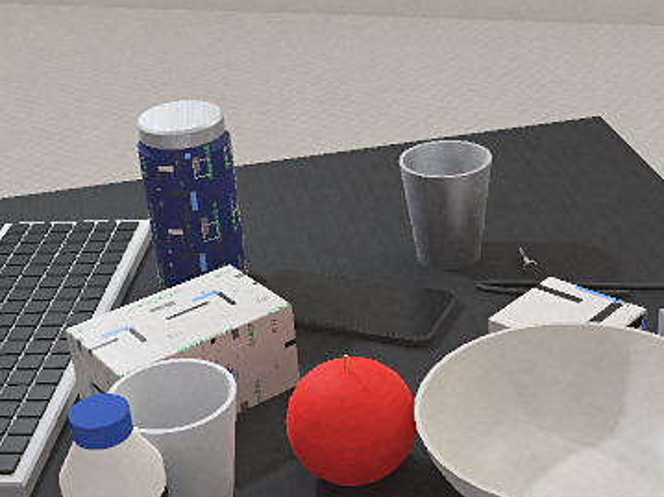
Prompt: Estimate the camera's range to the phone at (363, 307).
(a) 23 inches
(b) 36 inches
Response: (b) 36 inches

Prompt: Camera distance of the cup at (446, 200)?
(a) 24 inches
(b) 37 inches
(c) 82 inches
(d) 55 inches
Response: (b) 37 inches

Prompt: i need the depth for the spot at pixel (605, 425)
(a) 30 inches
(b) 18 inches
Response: (a) 30 inches

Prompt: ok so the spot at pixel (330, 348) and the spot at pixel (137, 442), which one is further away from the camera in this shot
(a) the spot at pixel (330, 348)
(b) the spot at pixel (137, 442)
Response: (a) the spot at pixel (330, 348)

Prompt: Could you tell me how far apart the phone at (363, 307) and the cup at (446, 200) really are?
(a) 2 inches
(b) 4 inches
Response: (b) 4 inches

